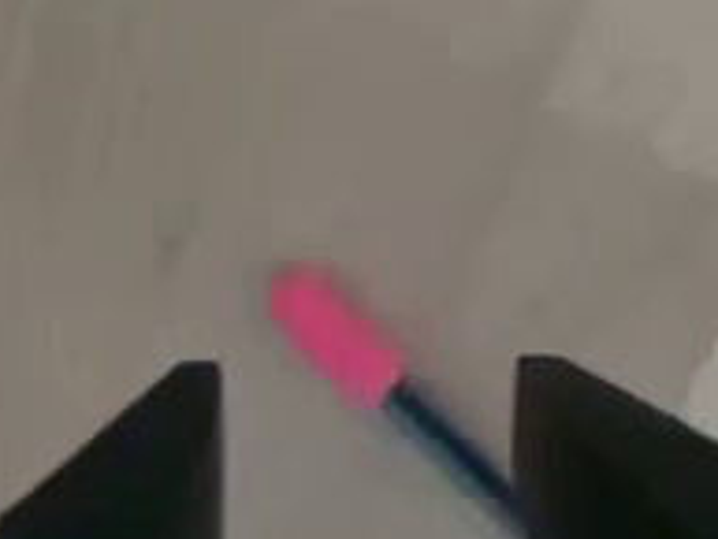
If I'm looking through this camera, how far away is the pencil at (392, 399) (millimeters)?
about 210 mm
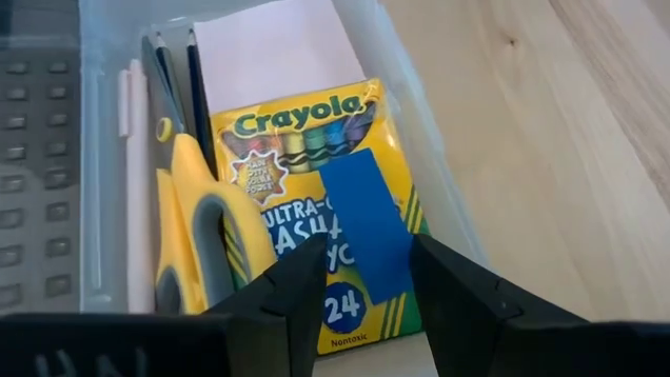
If I'm looking through this camera, how far away is the blue eraser at (366, 226) (millimeters)?
about 101 mm
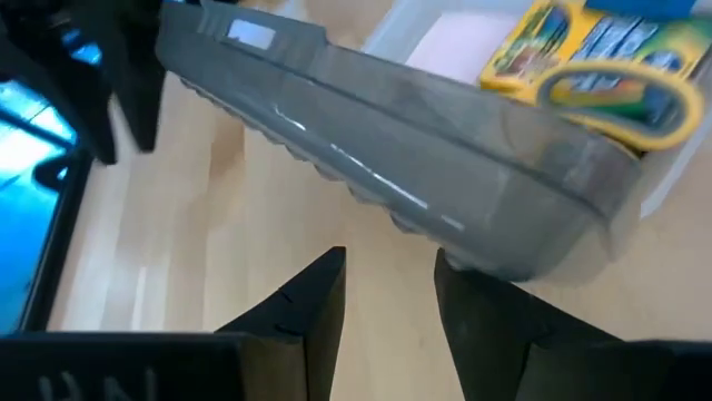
If I'm looking through this camera, how far away is the spot at (104, 364) (millimeters)?
about 36 mm
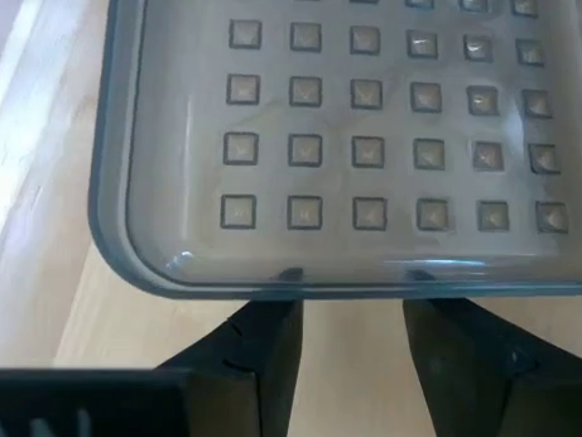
If I'm looking through this camera, how far away is the spot at (239, 349) (millimeters)?
about 67 mm
